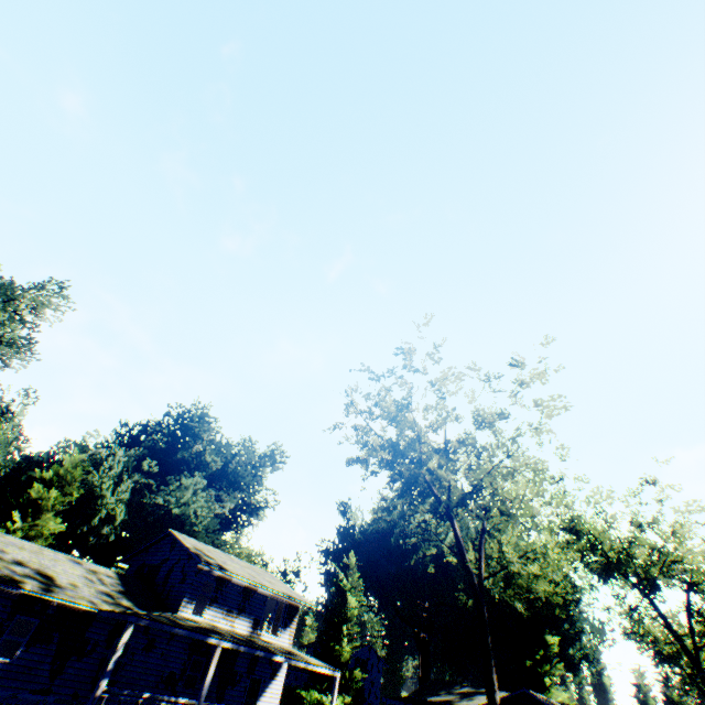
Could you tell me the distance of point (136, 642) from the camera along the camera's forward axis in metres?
19.6

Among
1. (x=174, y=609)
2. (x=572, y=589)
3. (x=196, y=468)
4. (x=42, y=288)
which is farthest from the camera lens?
(x=572, y=589)

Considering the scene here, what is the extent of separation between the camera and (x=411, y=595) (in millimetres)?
59250

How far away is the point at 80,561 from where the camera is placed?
22.5 m

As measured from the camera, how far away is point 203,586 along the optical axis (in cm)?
2353

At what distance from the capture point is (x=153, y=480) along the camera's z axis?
133 ft

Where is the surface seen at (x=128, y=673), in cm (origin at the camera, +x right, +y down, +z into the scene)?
(-1205, 1727, 1895)

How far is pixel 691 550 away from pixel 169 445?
58778mm

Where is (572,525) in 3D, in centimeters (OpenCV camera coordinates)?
(2511, 1983, 4028)

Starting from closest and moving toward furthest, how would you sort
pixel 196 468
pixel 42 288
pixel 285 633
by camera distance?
pixel 285 633, pixel 42 288, pixel 196 468

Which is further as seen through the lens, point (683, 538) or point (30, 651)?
point (683, 538)

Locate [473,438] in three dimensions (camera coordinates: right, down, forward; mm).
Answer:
(7598, 5447, 22203)

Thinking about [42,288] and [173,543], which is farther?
[42,288]

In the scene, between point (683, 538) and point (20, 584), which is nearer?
point (20, 584)

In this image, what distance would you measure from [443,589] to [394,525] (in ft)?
42.5

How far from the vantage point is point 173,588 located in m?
23.5

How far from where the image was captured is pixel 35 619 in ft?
55.5

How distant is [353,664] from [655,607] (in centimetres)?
4717

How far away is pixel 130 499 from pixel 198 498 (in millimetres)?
11157

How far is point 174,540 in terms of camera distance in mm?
27109

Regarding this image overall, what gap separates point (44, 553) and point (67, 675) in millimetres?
6822

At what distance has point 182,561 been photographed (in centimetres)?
2481

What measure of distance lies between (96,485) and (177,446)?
1080 centimetres
